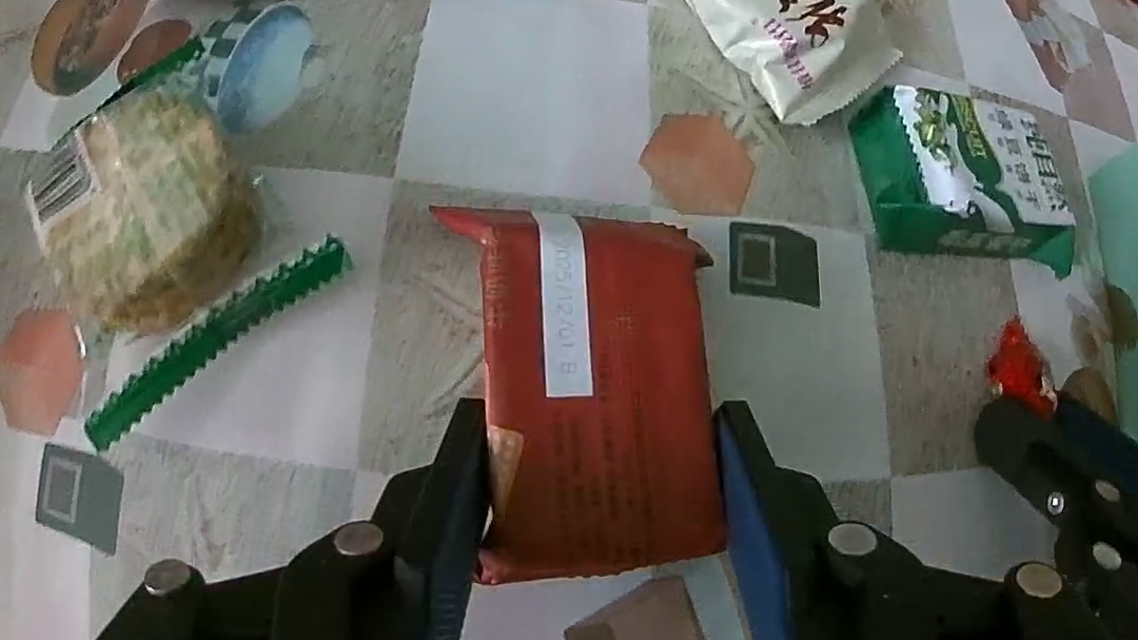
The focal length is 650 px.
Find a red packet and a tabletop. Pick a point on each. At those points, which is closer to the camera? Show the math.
Red packet: at (601, 373), depth ≈ 11.1 cm
Tabletop: at (558, 36), depth ≈ 17.0 cm
Compare the depths: 11.1 < 17.0
Closer to the camera: red packet
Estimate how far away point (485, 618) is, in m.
0.114
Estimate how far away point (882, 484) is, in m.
0.142
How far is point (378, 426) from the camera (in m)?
0.124
